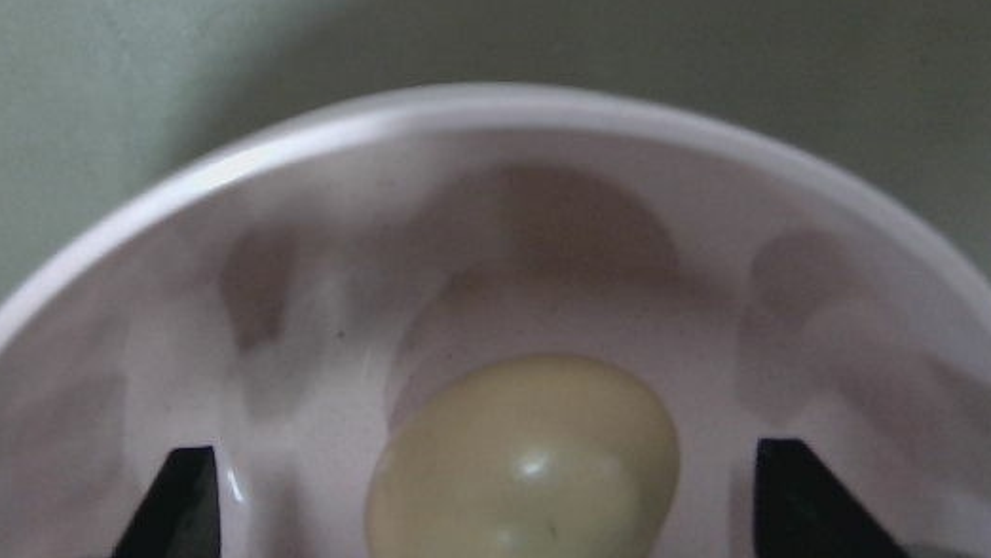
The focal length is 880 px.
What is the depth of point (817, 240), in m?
0.16
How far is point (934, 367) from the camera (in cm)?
13.4
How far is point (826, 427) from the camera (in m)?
0.15
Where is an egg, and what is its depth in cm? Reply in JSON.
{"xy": [523, 483], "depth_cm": 14.6}
